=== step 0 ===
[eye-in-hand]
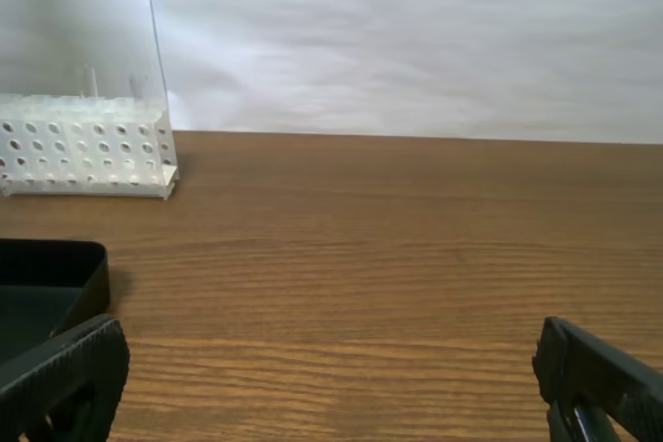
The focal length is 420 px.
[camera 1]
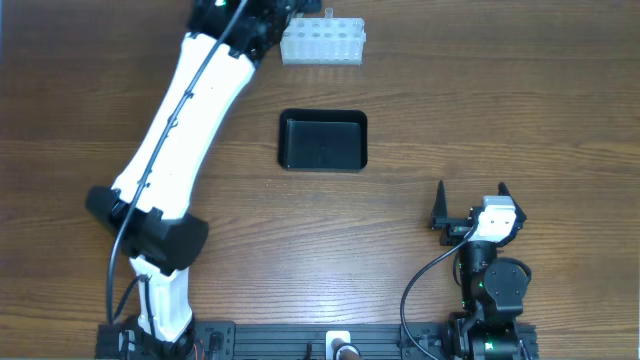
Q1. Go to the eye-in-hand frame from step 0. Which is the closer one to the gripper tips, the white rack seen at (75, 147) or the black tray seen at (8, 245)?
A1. Looks like the black tray.

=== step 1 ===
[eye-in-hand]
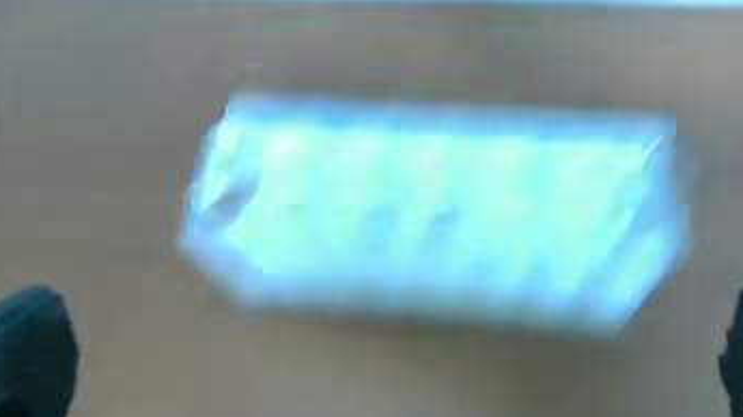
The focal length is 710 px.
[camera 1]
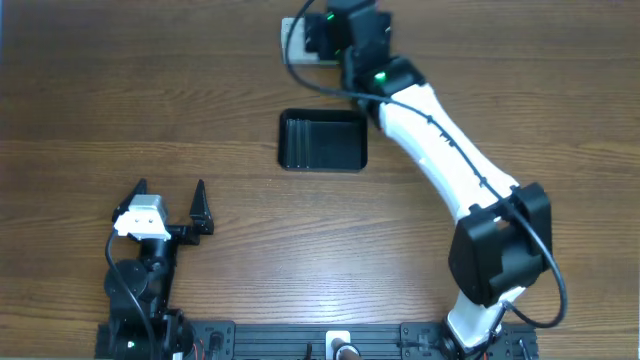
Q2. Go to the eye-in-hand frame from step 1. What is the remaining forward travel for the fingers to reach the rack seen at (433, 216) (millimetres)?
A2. Close to 130 mm.

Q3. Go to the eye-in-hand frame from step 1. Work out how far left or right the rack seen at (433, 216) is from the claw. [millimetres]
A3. Estimate: 3 mm right.

